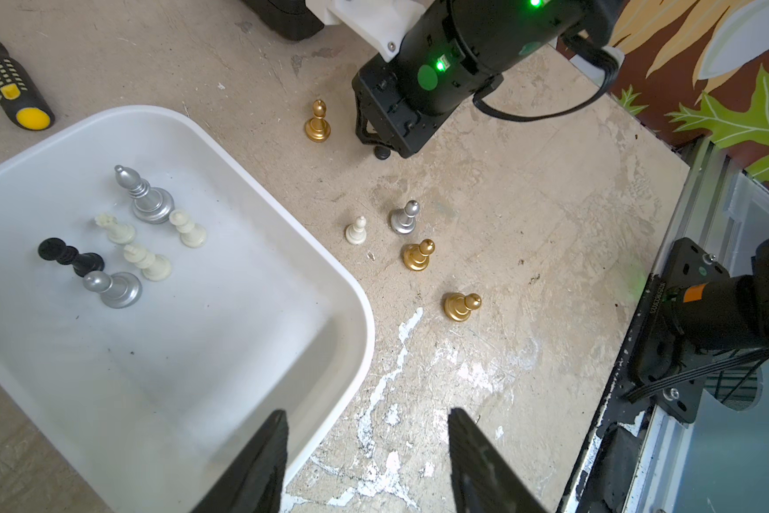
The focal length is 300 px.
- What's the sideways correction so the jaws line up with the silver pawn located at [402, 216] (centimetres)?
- right 3.0cm
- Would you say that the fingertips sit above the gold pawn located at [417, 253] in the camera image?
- no
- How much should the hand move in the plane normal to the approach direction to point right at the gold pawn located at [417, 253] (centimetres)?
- right 4.2cm, down 3.2cm
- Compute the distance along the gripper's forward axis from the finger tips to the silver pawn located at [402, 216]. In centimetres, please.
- approx. 20.6cm
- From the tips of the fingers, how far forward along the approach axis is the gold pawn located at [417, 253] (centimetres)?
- approx. 18.4cm
